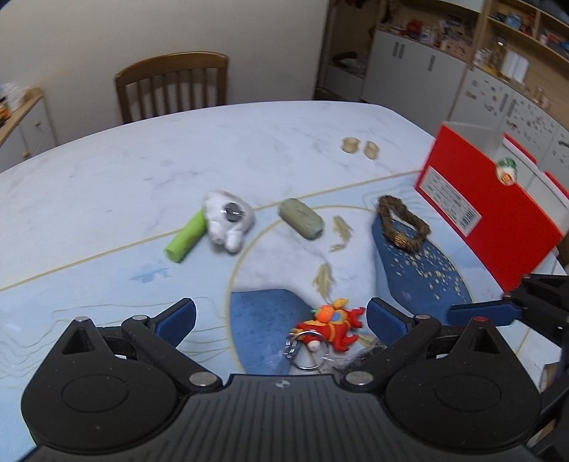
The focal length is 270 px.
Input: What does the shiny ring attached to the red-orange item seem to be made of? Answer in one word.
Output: Metal
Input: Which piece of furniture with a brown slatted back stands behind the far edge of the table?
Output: A chair
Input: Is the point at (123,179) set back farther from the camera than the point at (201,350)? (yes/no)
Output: Yes.
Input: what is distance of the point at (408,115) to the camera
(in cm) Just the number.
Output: 200.8
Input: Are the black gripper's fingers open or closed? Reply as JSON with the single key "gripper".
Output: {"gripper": "open"}
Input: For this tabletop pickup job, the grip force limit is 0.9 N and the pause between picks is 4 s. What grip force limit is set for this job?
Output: The grip force limit is set to 0.9 N.
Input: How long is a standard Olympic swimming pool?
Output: A standard Olympic swimming pool is 50 metres long.
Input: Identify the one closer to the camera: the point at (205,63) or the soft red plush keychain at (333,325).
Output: soft red plush keychain at (333,325)
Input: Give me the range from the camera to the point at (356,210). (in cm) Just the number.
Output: 30.2
